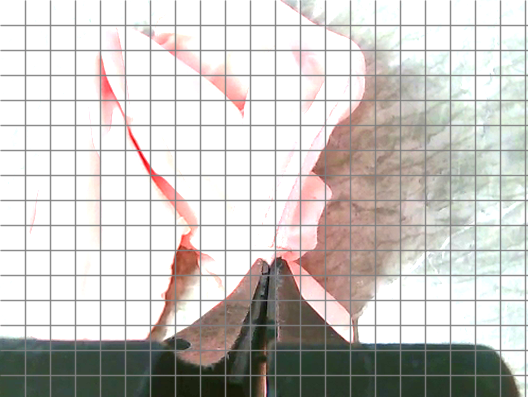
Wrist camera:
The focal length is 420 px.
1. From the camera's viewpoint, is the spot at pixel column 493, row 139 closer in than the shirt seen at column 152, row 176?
Yes
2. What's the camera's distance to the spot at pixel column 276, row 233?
14.8 cm
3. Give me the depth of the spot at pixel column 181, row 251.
33.7 cm
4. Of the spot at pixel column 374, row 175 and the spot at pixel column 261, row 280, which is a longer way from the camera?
The spot at pixel column 374, row 175
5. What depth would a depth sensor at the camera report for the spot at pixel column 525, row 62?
20.5 cm
